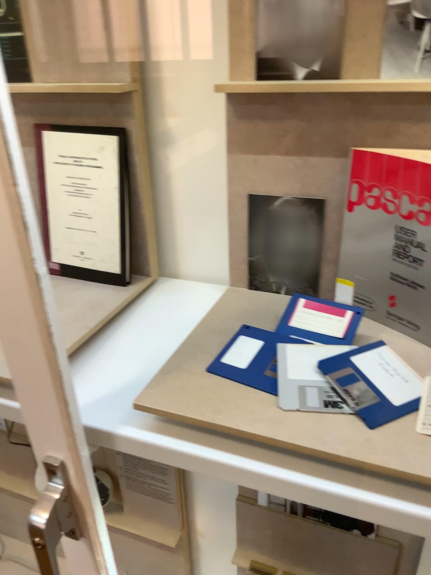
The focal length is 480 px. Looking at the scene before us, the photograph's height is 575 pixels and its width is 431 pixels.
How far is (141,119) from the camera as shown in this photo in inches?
27.7

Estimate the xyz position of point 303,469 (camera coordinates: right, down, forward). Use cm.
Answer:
(8, 18, 45)

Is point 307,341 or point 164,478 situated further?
point 164,478

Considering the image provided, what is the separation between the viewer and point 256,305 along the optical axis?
0.68 metres

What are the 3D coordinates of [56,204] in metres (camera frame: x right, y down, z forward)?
(-0.25, -0.12, 0.76)

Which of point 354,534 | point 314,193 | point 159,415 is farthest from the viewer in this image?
point 354,534

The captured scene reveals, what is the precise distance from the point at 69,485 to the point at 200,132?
49 centimetres

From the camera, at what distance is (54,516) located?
1.66ft

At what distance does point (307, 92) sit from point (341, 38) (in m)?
0.07

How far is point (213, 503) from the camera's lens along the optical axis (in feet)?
3.57

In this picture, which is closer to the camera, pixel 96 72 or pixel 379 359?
pixel 379 359

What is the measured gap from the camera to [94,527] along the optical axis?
1.75ft

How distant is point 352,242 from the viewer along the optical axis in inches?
24.3

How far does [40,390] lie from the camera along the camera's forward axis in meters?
0.46

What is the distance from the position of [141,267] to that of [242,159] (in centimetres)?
24

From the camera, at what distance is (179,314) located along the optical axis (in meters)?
0.71

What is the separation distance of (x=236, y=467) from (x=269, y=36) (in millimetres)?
496

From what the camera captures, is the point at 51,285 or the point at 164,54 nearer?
the point at 164,54

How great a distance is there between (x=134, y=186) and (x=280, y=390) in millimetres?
390

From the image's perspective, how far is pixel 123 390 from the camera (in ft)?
1.87

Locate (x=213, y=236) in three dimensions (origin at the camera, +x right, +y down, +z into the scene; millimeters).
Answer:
(-2, -74, 777)

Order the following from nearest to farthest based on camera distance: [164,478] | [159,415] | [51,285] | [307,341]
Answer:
[159,415]
[307,341]
[51,285]
[164,478]

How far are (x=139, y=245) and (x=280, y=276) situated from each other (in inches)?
9.0
